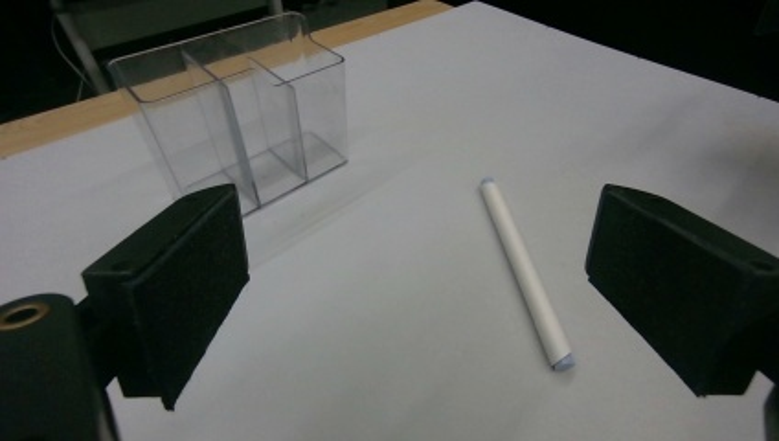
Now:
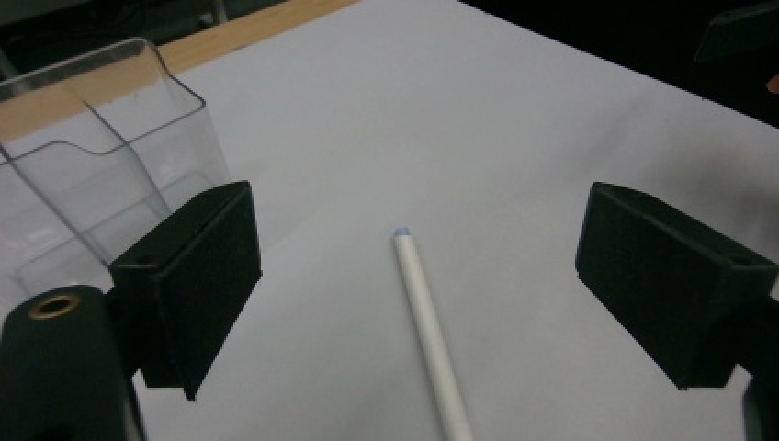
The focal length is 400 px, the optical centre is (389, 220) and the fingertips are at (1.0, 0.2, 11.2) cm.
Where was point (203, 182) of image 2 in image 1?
[315, 142]
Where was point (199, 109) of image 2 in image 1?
[338, 63]
